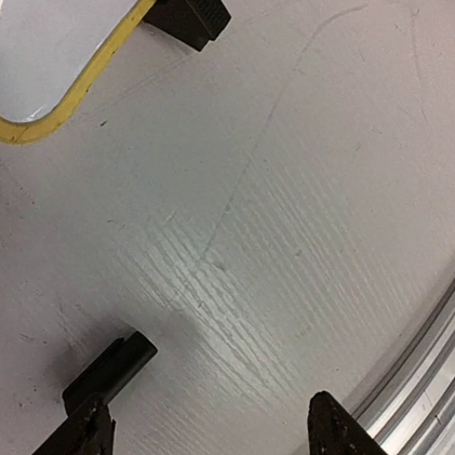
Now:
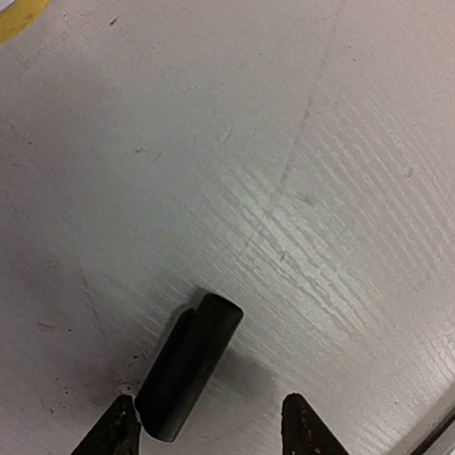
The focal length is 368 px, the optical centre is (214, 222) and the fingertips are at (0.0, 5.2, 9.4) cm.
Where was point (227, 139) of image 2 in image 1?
[170, 220]
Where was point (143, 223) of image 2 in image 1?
[106, 271]
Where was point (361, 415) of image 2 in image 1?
[253, 428]
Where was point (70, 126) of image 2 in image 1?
[64, 196]
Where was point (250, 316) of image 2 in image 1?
[172, 344]
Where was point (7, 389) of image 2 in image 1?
out of view
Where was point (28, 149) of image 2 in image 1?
[31, 207]
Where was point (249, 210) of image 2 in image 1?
[180, 270]
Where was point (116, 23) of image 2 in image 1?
[105, 124]
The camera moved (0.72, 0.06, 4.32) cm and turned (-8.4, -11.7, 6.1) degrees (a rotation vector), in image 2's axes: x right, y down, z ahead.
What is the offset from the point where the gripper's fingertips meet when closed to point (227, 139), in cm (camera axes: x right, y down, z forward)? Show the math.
Match in image 1: (170, 220)
Lens distortion: small
Without the rotation = (170, 220) rotated by (8.4, 11.7, -6.1) degrees = (242, 166)
Parallax in y = 166 - 139 = 27 px
Pixels from centre = 166 - 222 = -56 px
Depth = (focal length * move down - pixels from centre * move ahead) / parallax = (368 * 0.06 - (-56) * 4.32) / 27 = (22.08 - (-241.92)) / 27 = 264 / 27 = 9.8 cm
Right of the camera = (x - centre x) * depth / focal length = (227 - 214) * 9.8 / 368 = 0.3 cm
Down from the camera = (y - centre y) * depth / focal length = (139 - 222) * 9.8 / 368 = -2.2 cm
From the fingertips = (right, down, depth) - fingertips = (0.3, -2.2, 9.8) - (0.0, 5.2, 9.4) = (0.3, -7.4, 0.4) cm
Would the fingertips close on that exact spot? no
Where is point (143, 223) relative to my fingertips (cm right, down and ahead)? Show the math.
Match in image 1: (106, 271)
Lens distortion: small
Without the rotation = (106, 271) rotated by (8.4, 11.7, -6.1) degrees = (187, 223)
Parallax in x = 187 - 143 = 44 px
Pixels from centre = 187 - 214 = -27 px
Depth = (focal length * move right - pixels from centre * move ahead) / parallax = (368 * 0.72 - (-27) * 4.32) / 44 = (264.96 - (-116.64)) / 44 = 381.6 / 44 = 8.7 cm
Right of the camera = (x - centre x) * depth / focal length = (143 - 214) * 8.7 / 368 = -1.7 cm
Down from the camera = (y - centre y) * depth / focal length = (223 - 222) * 8.7 / 368 = 0.0 cm
From the fingertips = (right, down, depth) - fingertips = (-1.7, 0.0, 8.7) - (0.0, 5.2, 9.4) = (-1.7, -5.2, -0.7) cm
Would the fingertips close on that exact spot? no
